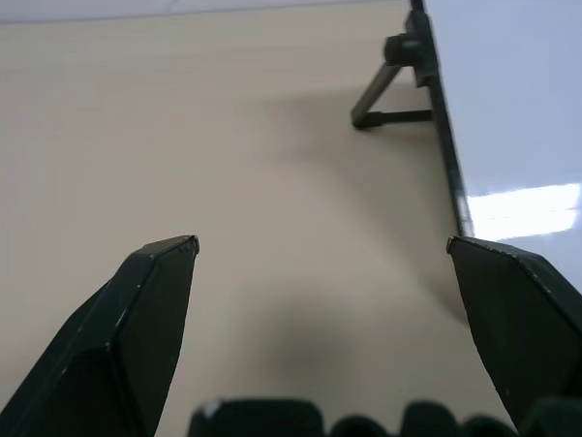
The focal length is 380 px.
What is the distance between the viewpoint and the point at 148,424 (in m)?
0.070

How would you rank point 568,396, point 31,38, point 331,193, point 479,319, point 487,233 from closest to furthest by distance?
point 568,396, point 479,319, point 487,233, point 331,193, point 31,38

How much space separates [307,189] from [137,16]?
0.288m

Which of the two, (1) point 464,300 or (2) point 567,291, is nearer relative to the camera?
(2) point 567,291

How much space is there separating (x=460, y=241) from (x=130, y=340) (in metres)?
0.081

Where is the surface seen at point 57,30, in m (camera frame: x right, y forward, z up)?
(-0.211, 0.342, 0.171)

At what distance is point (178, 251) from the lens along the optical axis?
0.287 ft

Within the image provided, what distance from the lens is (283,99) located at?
27.3cm

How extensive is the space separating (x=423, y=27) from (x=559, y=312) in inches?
5.81

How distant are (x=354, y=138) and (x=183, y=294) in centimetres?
18.7

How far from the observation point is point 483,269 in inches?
3.41

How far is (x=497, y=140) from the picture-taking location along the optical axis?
0.532 ft

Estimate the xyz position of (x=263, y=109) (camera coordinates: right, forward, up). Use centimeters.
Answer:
(-1.9, 26.8, 7.6)

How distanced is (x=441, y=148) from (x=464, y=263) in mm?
81

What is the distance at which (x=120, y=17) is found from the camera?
1.266 ft

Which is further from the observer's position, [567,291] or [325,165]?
[325,165]

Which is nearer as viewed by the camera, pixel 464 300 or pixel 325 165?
pixel 464 300

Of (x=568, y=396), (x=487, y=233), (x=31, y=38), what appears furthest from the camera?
(x=31, y=38)

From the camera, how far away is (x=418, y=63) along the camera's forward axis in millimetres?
174

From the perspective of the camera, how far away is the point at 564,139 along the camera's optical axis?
16.2 centimetres

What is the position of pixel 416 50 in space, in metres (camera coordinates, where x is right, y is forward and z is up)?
(0.058, 0.173, 0.077)

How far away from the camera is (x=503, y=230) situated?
6.11 inches

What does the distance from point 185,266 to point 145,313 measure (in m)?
0.026
